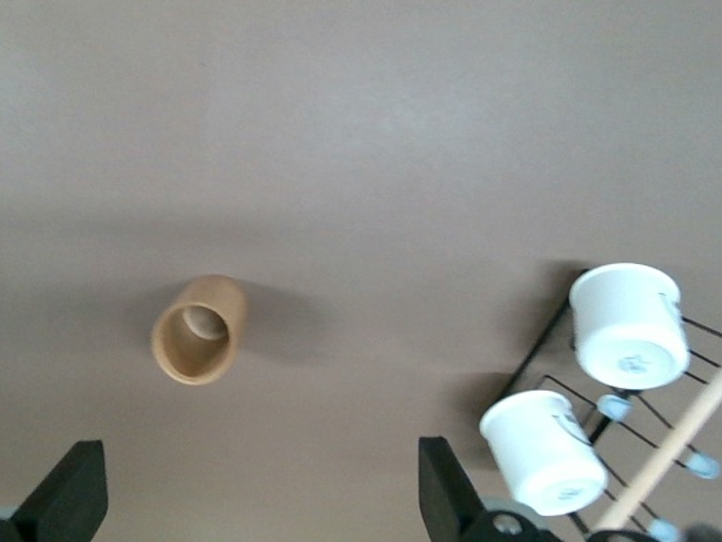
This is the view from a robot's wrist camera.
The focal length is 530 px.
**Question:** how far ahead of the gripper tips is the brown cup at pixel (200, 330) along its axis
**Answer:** 42.7 cm forward.

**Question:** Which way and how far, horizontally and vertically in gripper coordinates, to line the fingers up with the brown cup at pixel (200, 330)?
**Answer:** The gripper should go 9.6 cm to the left and 8.1 cm down.

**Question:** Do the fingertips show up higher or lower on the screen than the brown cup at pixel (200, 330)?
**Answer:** The fingertips are lower in the frame.

